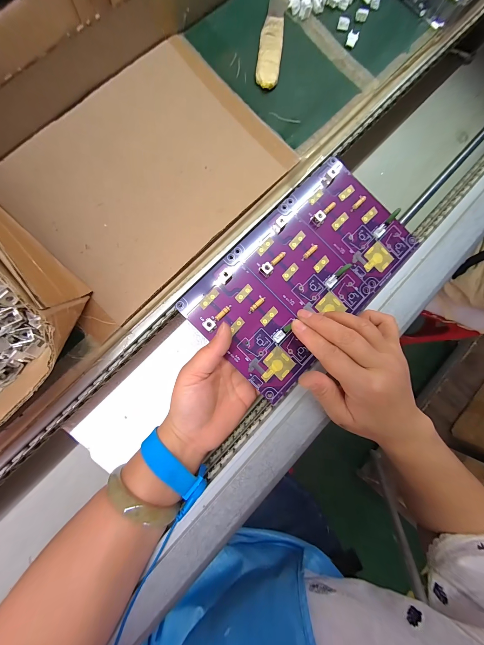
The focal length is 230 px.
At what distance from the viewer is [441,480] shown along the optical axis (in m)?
0.24

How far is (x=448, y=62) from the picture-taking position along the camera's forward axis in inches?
17.01

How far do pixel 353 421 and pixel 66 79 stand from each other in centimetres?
39.9

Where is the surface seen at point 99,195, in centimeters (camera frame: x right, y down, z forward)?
(-13.7, -12.2, 22.4)

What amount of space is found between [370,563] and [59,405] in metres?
1.44

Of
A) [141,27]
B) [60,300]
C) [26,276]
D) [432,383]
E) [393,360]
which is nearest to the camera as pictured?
[26,276]

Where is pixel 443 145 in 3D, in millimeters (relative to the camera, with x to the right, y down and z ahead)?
(368, -323, 426)

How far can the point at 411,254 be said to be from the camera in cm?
26.7

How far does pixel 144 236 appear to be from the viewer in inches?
8.94

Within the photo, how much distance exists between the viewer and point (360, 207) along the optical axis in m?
0.27

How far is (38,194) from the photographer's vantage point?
0.22 metres

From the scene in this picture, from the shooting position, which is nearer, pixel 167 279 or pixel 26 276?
pixel 26 276

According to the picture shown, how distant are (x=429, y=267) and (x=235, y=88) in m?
0.29

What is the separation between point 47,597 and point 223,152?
15.26 inches

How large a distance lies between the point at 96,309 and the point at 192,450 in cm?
15.6

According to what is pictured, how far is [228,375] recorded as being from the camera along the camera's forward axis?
244 mm

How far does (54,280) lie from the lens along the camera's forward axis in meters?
0.18

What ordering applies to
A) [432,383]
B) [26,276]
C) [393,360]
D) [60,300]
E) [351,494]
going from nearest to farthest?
[26,276] → [60,300] → [393,360] → [432,383] → [351,494]

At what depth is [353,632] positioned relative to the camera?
0.19 metres

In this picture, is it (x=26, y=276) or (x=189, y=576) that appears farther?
(x=189, y=576)

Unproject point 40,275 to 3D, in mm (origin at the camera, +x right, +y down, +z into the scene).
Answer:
(-142, -33, 165)

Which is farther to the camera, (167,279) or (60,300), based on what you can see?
(167,279)

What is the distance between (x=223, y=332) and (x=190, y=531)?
184 millimetres
